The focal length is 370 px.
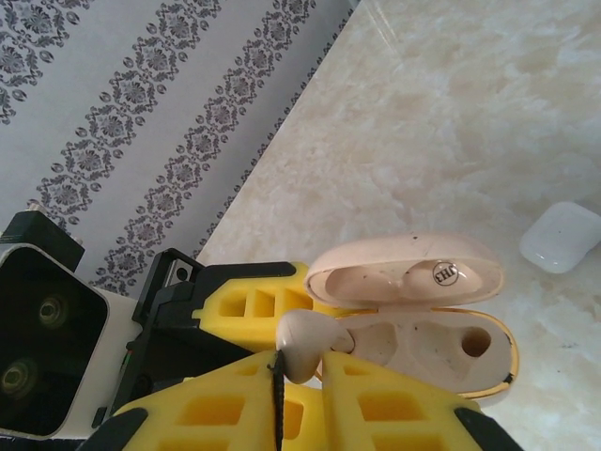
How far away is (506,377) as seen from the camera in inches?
3.71

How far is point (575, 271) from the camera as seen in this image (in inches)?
11.76

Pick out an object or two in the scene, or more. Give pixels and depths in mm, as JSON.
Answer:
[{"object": "earbud", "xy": [302, 343], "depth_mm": 89}, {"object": "empty socket", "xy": [476, 343], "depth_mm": 102}]

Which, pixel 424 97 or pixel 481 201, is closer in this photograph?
pixel 481 201

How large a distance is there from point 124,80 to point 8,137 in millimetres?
166

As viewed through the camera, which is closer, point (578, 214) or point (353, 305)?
point (353, 305)

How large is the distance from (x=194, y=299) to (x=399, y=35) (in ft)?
1.821

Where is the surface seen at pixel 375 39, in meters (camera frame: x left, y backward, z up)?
(-0.118, -0.584, 0.301)

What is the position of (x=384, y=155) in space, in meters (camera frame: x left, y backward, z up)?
(-0.107, -0.472, 0.095)

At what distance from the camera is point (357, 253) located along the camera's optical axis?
0.100 metres

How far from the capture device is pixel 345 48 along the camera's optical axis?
2.047ft

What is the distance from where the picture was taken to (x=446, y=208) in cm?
39.0

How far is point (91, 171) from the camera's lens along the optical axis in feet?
1.782

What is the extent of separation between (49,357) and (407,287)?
5.04 inches

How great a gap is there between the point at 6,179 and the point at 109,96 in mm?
175

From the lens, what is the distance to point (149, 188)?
606 millimetres

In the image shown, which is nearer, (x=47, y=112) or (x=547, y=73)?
(x=547, y=73)

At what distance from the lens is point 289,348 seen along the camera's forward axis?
8.9cm
